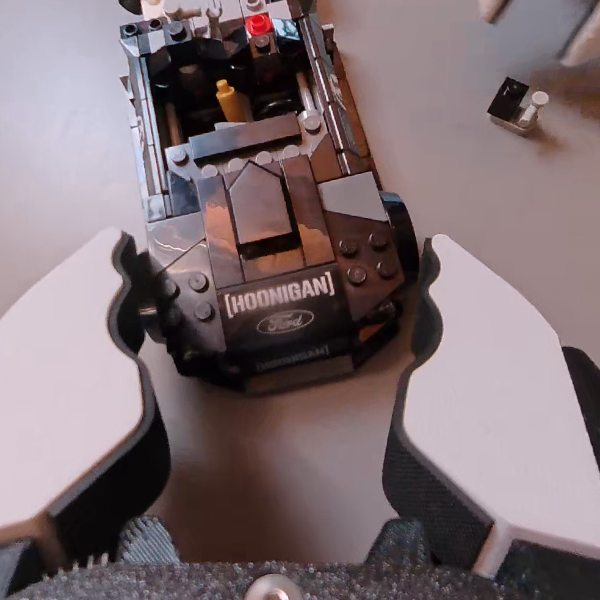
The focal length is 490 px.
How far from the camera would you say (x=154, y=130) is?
5.65 inches

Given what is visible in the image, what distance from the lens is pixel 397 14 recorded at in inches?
6.99

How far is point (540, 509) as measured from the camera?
65mm

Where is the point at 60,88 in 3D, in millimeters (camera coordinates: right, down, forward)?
(-91, -80, 176)

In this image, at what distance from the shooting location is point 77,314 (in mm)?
92

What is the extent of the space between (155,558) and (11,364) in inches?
1.68

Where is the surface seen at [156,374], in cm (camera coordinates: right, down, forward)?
(-4.5, 2.2, 15.2)

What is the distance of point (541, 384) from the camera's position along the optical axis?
0.272ft

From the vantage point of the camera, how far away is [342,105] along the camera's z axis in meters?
0.144

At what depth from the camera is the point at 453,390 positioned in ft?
0.266

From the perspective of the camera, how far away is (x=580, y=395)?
81 mm

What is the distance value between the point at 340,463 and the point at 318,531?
1.9 cm

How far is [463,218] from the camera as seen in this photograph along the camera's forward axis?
0.523 ft

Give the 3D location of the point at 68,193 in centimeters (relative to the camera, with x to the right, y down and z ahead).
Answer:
(-8.1, -3.8, 16.7)
